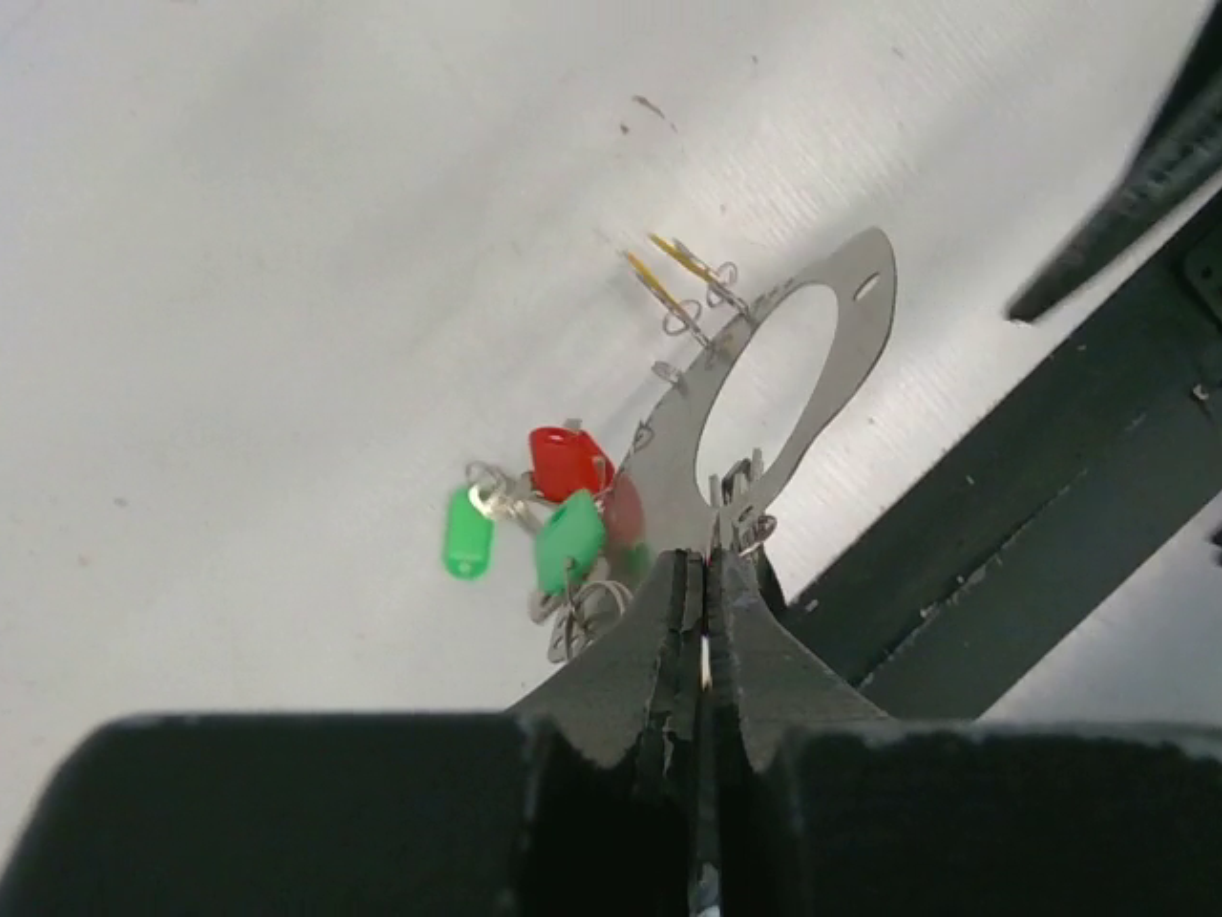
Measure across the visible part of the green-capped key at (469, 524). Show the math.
Real size ≈ 4.7 cm
Edges: (464, 578), (474, 487)
Apparent size = √((474 − 464)² + (578 − 487)²) = 92 px
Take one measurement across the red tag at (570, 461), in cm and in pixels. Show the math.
Real size ≈ 3.8 cm
Edges: (533, 466), (607, 458)
Apparent size = √((607 − 533)² + (466 − 458)²) = 74 px
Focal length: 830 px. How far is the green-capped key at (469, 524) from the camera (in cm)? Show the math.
Depth = focal length × real size / apparent size = 830 × 4.7 / 92 = 42.4 cm
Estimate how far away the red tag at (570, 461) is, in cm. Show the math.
Depth = focal length × real size / apparent size = 830 × 3.8 / 74 = 42.6 cm
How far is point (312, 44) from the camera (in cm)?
38.6
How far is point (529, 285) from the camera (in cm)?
40.9
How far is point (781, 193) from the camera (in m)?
0.416
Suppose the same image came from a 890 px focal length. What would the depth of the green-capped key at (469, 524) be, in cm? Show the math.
Depth = focal length × real size / apparent size = 890 × 4.7 / 92 = 45.5 cm
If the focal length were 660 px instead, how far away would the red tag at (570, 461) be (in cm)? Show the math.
Depth = focal length × real size / apparent size = 660 × 3.8 / 74 = 33.9 cm
